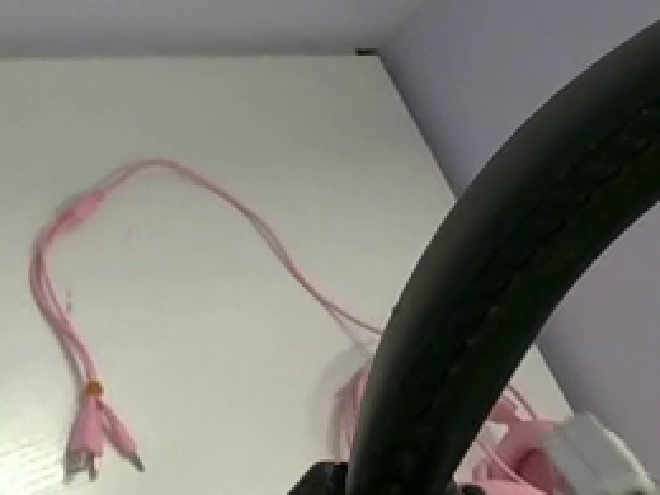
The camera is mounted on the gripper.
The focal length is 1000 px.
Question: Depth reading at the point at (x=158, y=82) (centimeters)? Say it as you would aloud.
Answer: eighty-two centimetres

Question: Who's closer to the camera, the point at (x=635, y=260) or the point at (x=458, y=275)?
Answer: the point at (x=458, y=275)

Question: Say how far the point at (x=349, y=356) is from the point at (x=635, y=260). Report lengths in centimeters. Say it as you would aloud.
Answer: twenty-nine centimetres

